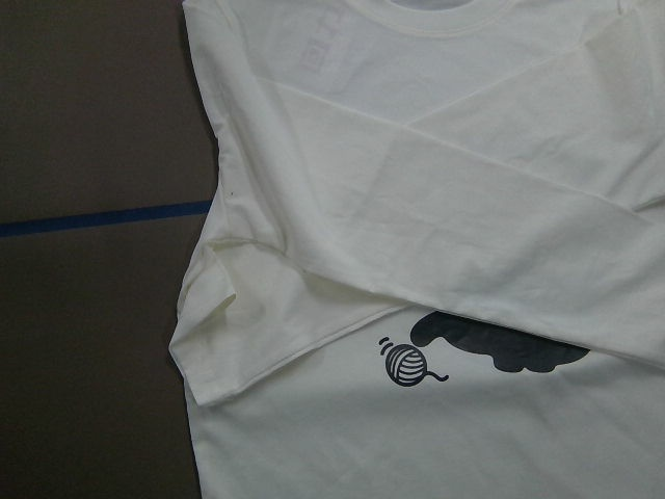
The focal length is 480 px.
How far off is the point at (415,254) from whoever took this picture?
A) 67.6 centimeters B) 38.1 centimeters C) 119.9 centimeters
B) 38.1 centimeters
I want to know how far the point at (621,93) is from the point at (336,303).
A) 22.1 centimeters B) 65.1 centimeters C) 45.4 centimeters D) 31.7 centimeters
D) 31.7 centimeters
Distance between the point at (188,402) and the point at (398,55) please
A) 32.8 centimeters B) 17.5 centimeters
A) 32.8 centimeters
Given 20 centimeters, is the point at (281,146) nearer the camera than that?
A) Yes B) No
B) No
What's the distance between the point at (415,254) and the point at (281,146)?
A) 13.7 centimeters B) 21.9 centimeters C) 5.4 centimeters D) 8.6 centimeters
A) 13.7 centimeters
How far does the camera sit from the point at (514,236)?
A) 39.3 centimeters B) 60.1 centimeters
A) 39.3 centimeters
